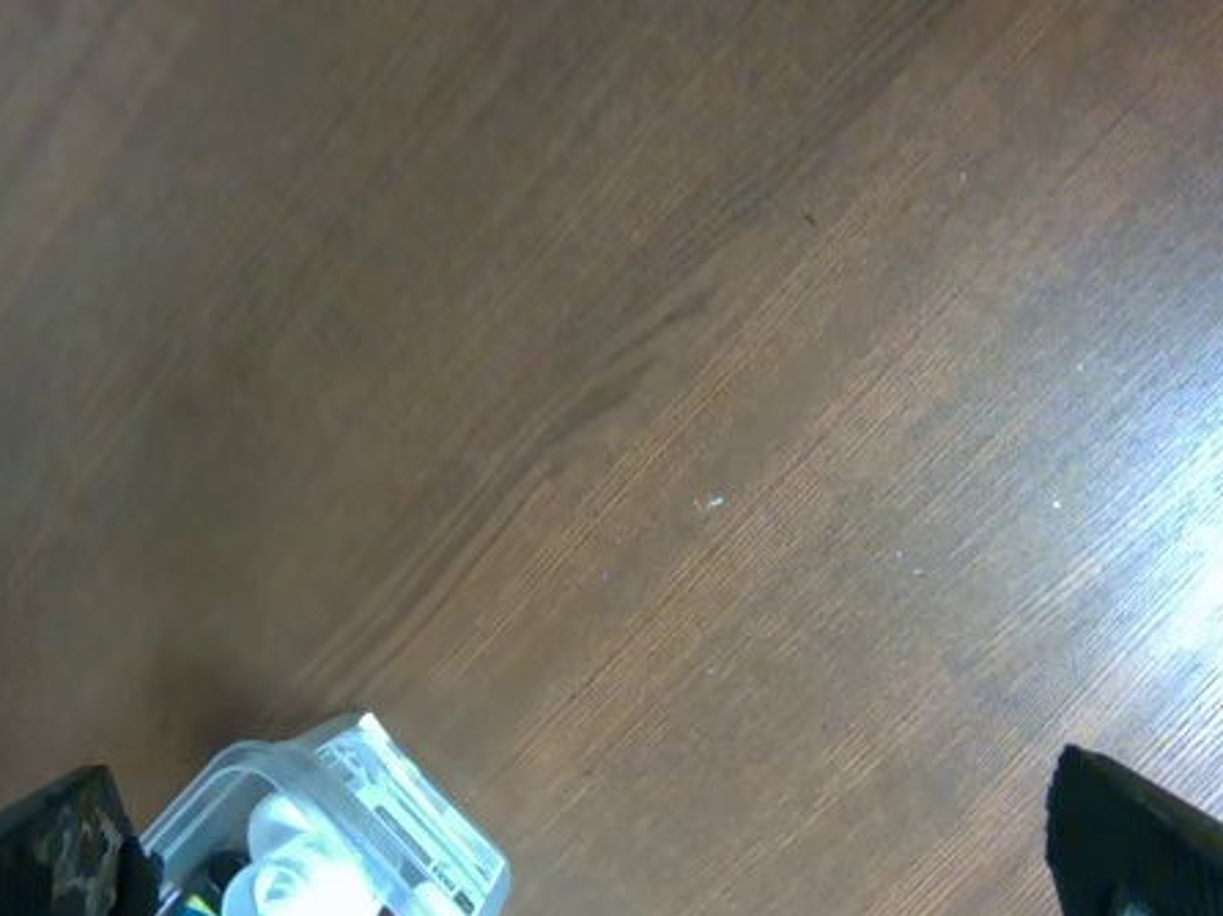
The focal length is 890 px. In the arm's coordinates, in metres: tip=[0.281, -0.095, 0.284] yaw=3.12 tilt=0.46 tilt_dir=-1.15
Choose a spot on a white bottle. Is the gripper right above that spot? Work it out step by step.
White bottle: at (300, 900)
Going straight down, the gripper lands at: (695, 561)
Offset right in the image ≈ -0.148 m
Offset up in the image ≈ -0.132 m
Image right, in the arm's axes = (cos(yaw), sin(yaw)) = (cos(3.12), sin(3.12)) = (-1.000, 0.022)
Image up, in the arm's axes = (-sin(yaw), cos(yaw)) = (-0.022, -1.000)
Move = offset right × image right + offset up × image up = -0.148 × (-1.000, 0.022) + (-0.132) × (-0.022, -1.000) = (0.151, 0.129) m
New position = tip + move = (0.281, -0.095) + (0.151, 0.129) = (0.432, 0.034) m
Length of the move = √(0.151² + 0.129²) = 0.199 m
Lined up (within 0.02 m)? 0.199 ≥ 0.02, so no
